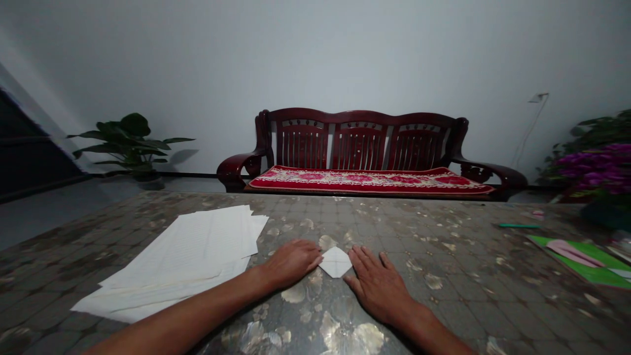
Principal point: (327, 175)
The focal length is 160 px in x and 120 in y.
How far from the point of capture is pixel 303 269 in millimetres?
301

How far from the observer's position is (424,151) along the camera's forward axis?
1.41m

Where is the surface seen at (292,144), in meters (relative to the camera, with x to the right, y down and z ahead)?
(-0.306, -0.358, 1.367)

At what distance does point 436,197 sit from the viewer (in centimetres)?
93.3

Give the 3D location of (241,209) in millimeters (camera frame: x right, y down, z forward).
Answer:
(-305, 159, 549)

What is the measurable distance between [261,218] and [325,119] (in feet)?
3.65

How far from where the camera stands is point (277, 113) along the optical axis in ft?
4.27

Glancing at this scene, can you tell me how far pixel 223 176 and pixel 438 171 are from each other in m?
1.70

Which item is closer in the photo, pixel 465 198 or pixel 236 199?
pixel 236 199

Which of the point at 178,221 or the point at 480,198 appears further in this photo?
the point at 480,198

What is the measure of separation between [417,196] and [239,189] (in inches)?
41.73

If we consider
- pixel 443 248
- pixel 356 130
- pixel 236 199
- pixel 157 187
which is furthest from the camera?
pixel 157 187

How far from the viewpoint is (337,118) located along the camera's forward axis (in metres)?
1.26

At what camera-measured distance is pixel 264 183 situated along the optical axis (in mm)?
1000

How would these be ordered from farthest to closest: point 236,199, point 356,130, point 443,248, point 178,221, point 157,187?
point 157,187 > point 356,130 > point 236,199 > point 178,221 > point 443,248

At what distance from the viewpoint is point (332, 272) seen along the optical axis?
339mm

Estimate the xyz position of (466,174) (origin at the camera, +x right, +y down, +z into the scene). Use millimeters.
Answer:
(1140, -9, 1276)

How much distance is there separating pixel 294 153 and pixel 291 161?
0.10 m

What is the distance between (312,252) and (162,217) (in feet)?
1.77

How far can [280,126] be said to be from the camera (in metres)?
1.33

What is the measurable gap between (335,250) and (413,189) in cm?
81.9

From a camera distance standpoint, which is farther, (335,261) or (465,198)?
(465,198)

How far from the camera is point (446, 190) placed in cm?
101.4
